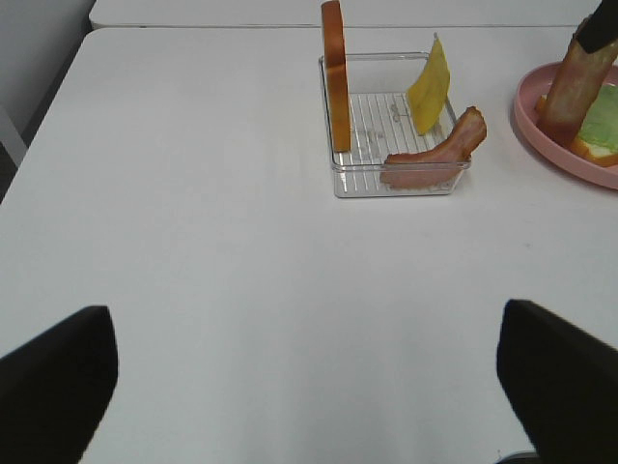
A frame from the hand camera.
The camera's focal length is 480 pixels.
the table at [213, 241] observed depth (inches): 18
pixel [314, 396] vs the upright slice at [335, 77] nearer camera: pixel [314, 396]
lens-to-tray at [402, 183] distance (inches): 19
nearer of pixel [546, 194] and pixel [317, 20]: pixel [546, 194]
est. distance the tray at [402, 183] to the table at [213, 241] (inches): 8
